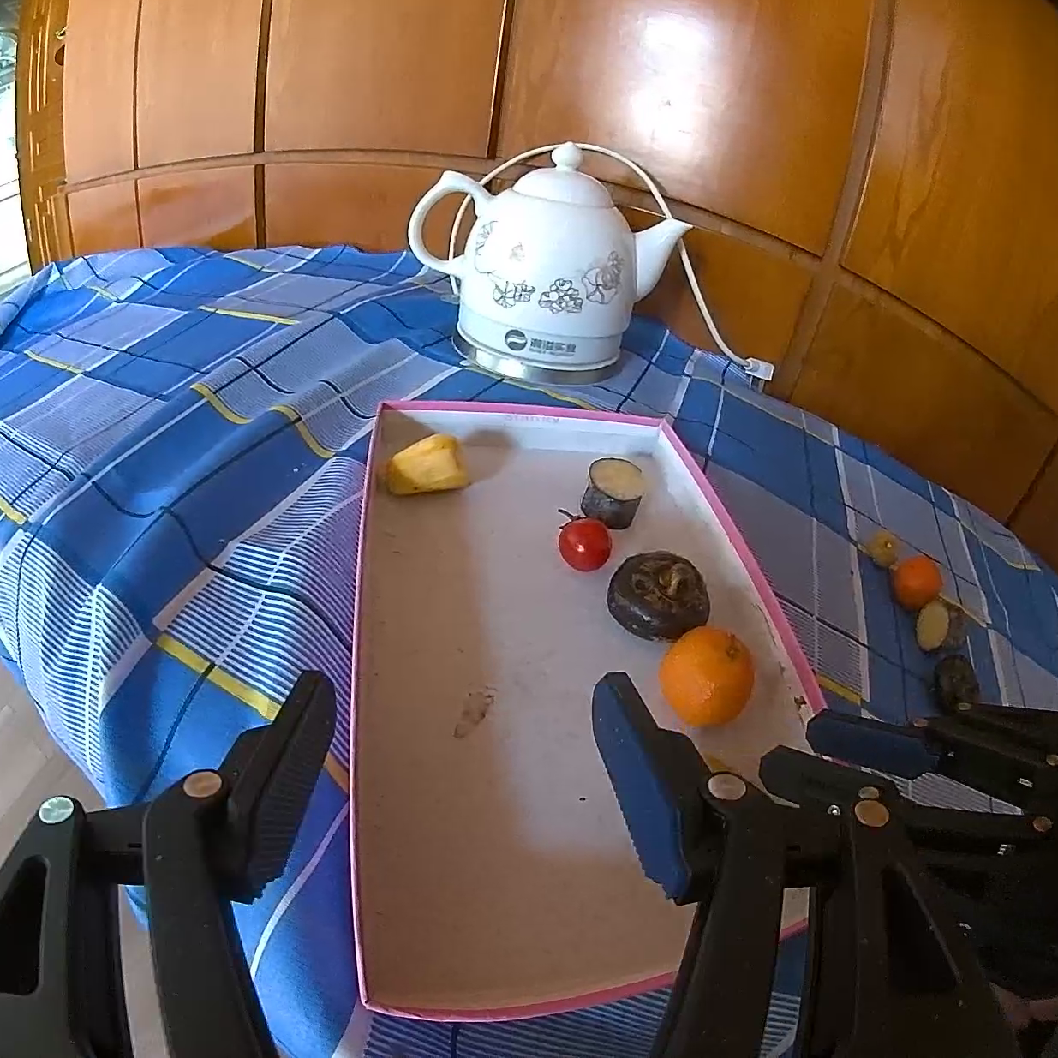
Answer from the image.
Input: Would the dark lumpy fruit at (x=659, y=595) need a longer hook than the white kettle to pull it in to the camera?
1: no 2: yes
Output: 1
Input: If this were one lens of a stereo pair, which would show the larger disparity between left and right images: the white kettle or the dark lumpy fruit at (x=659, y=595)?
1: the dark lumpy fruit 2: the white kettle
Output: 1
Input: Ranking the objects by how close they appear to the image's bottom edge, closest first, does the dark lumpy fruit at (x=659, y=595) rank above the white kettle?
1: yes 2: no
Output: 1
